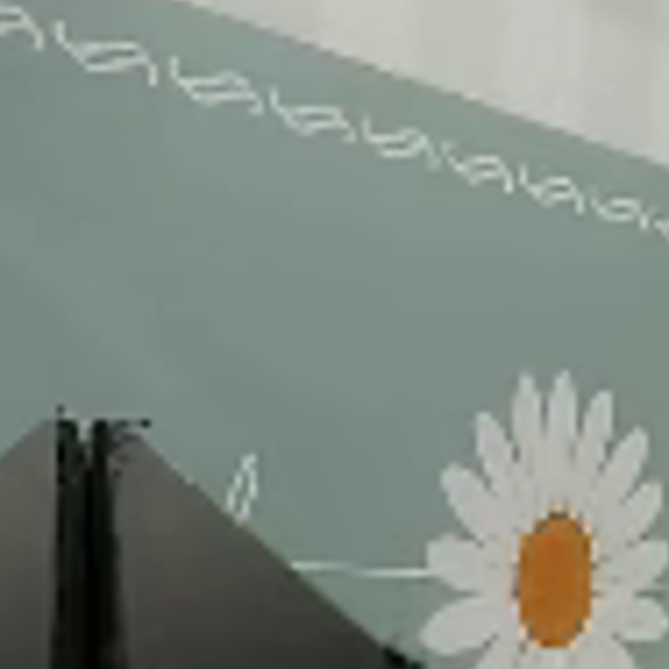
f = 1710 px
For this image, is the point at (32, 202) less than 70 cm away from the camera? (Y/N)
Y
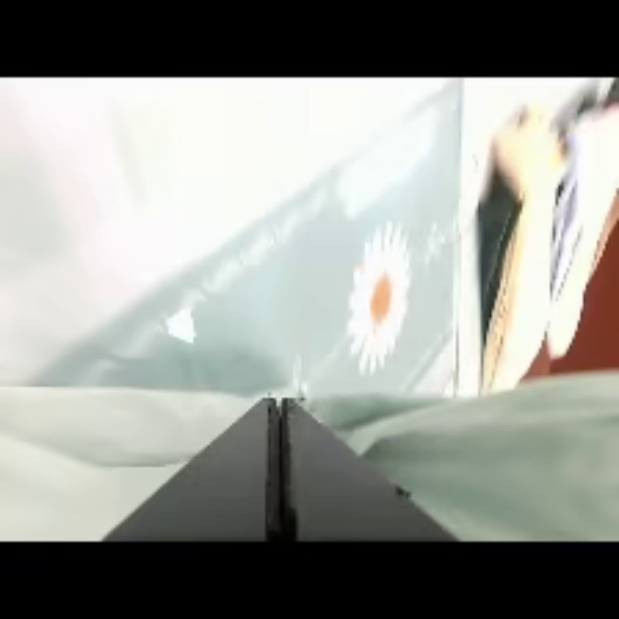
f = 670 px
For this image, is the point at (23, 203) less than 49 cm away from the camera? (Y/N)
Y
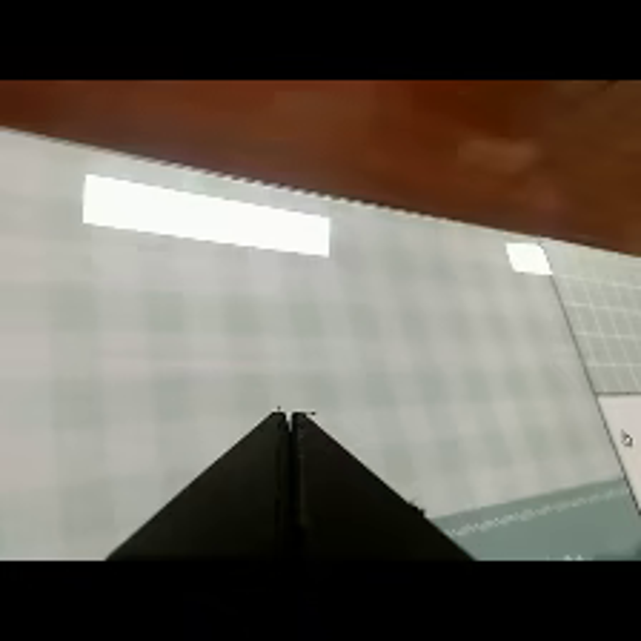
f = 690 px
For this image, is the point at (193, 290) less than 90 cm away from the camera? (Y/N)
Y
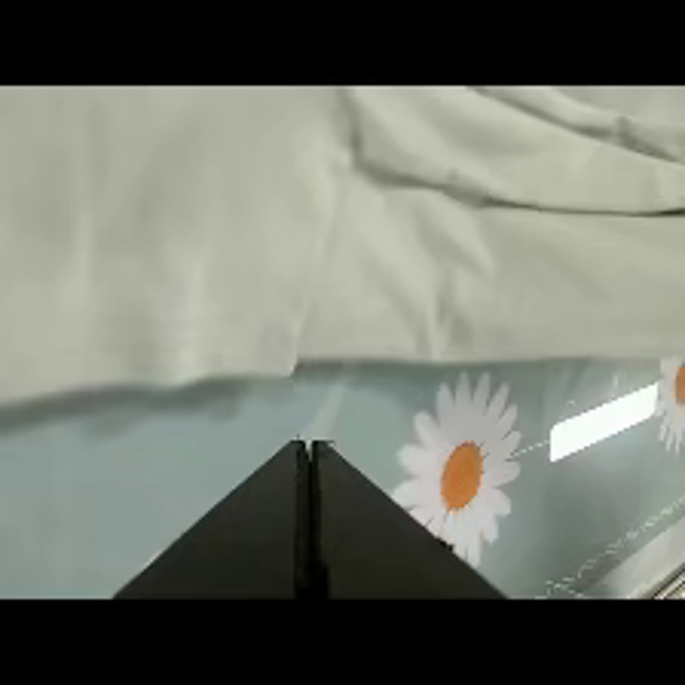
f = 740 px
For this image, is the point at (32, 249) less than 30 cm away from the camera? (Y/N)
Y
